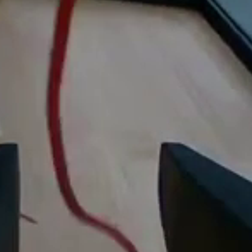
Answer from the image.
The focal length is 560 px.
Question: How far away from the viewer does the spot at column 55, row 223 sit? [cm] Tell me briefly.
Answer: Looking through the camera, the spot at column 55, row 223 is about 36.9 centimetres away.

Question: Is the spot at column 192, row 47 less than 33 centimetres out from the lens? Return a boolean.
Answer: false

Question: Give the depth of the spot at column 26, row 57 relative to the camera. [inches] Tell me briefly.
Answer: The distance between the lens and the spot at column 26, row 57 is 19.6 inches.

